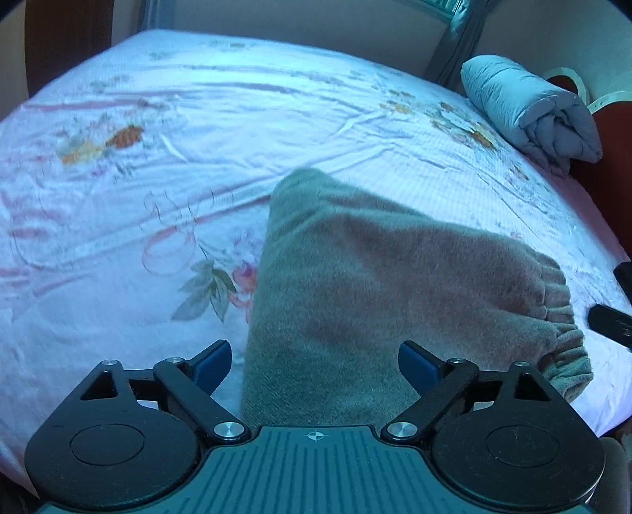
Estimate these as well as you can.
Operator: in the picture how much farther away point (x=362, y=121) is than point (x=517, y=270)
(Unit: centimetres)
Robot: Relative to the camera, point (x=362, y=121) is deeper than point (x=517, y=270) by 27.0 centimeters.
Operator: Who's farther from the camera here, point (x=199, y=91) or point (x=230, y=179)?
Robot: Between point (x=199, y=91) and point (x=230, y=179), the greater distance from the camera belongs to point (x=199, y=91).
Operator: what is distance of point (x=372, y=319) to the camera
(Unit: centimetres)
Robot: The range from the camera to point (x=372, y=319) is 18.6 centimeters.
